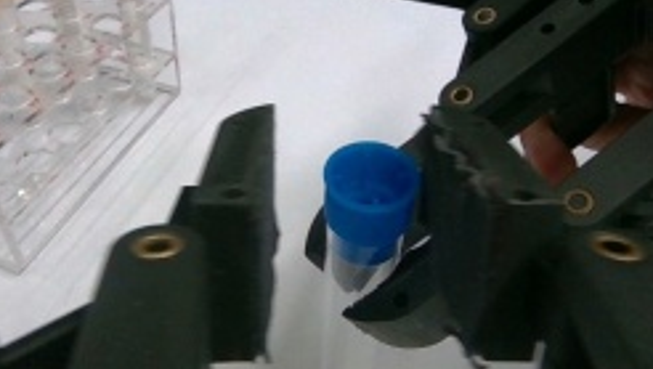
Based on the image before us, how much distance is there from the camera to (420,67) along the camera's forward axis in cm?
40.3

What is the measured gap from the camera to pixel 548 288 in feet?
0.242

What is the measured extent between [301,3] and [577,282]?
1.395 ft

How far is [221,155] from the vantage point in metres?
0.086

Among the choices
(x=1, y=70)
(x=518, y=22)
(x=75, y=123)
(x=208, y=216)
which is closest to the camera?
(x=208, y=216)

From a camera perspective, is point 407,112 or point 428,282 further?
point 407,112

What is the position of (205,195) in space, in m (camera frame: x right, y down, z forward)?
(-0.016, 0.001, 0.076)

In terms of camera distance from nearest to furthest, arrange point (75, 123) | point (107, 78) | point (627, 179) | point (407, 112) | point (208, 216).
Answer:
point (208, 216), point (627, 179), point (75, 123), point (107, 78), point (407, 112)

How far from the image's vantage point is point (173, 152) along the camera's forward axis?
1.079 feet

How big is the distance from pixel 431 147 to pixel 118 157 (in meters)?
0.255

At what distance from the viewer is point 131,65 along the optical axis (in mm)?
324

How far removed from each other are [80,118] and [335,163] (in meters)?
0.222

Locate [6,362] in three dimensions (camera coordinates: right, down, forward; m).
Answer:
(-0.034, 0.019, 0.062)

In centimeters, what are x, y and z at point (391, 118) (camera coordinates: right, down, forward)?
(4.0, -4.2, 36.3)

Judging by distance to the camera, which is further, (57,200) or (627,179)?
(57,200)

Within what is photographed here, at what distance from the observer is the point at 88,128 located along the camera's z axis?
297 millimetres

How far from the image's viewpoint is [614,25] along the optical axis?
5.12 inches

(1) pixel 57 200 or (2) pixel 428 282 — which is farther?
(1) pixel 57 200

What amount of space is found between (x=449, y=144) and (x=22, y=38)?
26.6 centimetres

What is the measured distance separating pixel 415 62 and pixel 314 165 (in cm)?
13.0

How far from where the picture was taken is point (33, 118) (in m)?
0.239

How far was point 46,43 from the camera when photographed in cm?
27.9

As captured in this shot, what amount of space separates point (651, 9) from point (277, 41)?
0.314m
